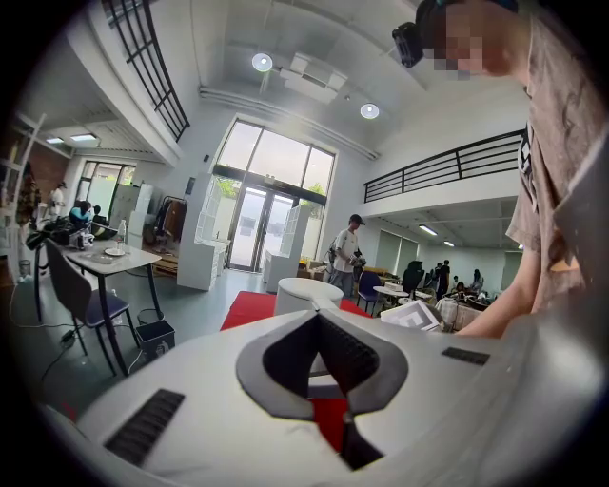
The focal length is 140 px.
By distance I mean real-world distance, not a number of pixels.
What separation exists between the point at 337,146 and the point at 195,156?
12.568 feet

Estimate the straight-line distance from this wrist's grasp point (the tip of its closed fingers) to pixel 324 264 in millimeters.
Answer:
3438

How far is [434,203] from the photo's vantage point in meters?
2.183

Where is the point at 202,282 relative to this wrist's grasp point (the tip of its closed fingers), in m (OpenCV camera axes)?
(-1.619, 0.588, 1.644)

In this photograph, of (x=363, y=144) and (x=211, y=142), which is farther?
(x=363, y=144)

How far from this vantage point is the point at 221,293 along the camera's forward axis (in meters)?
1.817

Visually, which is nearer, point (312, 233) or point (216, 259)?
point (216, 259)

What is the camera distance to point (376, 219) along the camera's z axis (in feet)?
14.988

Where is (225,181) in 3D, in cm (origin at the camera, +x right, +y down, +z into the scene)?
(-213.1, -144.3, 309.6)

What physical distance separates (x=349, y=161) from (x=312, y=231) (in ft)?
8.337

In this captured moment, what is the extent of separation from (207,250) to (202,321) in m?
1.073

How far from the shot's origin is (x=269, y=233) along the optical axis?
11.554 ft

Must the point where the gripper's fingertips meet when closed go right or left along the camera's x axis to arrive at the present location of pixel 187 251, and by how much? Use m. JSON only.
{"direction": "left", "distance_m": 1.802}

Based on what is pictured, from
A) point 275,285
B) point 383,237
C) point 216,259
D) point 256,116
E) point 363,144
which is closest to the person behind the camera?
point 216,259

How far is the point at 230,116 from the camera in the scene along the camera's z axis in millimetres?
2661

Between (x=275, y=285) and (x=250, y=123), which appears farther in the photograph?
(x=250, y=123)

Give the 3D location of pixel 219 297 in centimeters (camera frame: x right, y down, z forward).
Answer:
(-127.7, 79.9, 169.4)

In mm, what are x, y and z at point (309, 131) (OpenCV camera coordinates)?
(-70, -3073, 3523)

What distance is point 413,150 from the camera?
109.73 inches

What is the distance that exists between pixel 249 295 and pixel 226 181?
351.6 cm

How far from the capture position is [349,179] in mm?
4125

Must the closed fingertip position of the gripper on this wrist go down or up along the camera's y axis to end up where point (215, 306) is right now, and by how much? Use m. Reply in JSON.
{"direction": "down", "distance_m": 0.756}

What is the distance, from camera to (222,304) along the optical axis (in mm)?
1522

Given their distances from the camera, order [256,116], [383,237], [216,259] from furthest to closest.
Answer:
[383,237] → [256,116] → [216,259]

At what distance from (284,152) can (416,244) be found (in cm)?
640.7

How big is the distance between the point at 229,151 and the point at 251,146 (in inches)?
23.37

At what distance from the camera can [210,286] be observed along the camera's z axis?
1.826 m
